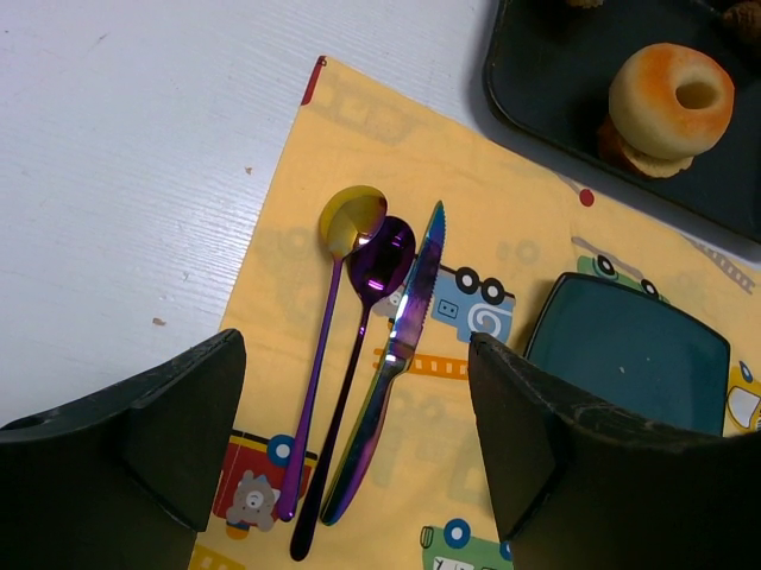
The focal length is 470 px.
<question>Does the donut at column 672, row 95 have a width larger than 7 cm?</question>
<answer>Yes</answer>
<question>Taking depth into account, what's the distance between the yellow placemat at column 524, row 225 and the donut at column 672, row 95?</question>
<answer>About 13 cm apart.</answer>
